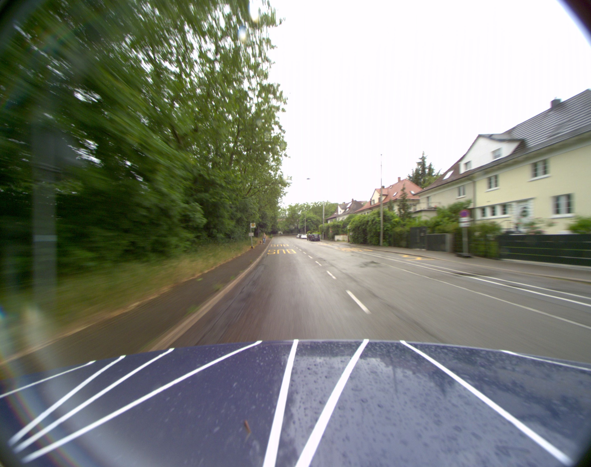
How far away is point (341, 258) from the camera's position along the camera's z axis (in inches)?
526

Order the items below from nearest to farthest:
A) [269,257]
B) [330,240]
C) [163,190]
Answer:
[163,190] < [269,257] < [330,240]

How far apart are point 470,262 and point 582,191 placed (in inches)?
406

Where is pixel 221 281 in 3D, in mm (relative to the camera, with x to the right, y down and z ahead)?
(-2532, 1544, 6993)

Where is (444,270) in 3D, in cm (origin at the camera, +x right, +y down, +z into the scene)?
(629, 148, 886)

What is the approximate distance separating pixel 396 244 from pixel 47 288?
21.4 meters

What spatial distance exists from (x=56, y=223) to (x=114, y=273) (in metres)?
1.77

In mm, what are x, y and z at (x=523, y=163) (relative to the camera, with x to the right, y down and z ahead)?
(18107, -5780, 16553)

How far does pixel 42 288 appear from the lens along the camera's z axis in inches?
187

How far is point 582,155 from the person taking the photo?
13168 millimetres

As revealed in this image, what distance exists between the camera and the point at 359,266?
1032 centimetres

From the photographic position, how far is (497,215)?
18.7 meters

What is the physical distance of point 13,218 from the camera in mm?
4075

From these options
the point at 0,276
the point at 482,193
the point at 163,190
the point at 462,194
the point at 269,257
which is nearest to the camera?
the point at 0,276

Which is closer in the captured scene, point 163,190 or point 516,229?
point 163,190

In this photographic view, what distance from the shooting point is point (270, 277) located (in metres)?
8.06

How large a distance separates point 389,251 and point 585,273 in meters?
10.0

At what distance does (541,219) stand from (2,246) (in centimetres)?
2675

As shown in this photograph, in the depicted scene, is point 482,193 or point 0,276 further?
point 482,193

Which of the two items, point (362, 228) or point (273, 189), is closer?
point (362, 228)

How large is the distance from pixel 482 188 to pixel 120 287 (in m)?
27.6

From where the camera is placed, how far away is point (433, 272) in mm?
8608

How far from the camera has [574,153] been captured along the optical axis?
532 inches
